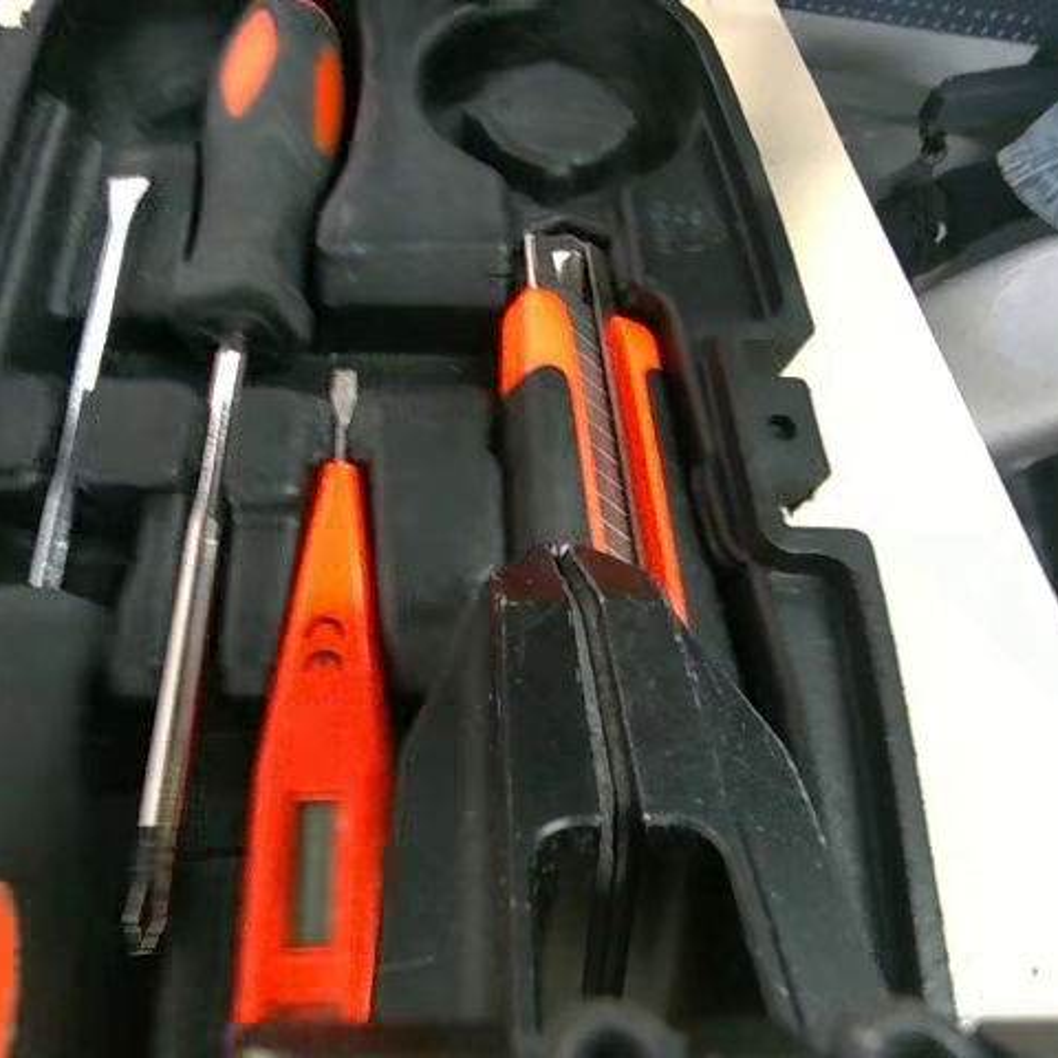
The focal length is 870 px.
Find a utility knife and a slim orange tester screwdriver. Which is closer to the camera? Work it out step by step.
Utility knife: at (576, 419), depth ≈ 13.6 cm
Slim orange tester screwdriver: at (314, 770), depth ≈ 11.1 cm
Comparison: 11.1 < 13.6
Closer: slim orange tester screwdriver
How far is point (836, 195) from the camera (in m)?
0.200
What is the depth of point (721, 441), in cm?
13.8
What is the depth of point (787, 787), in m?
0.064
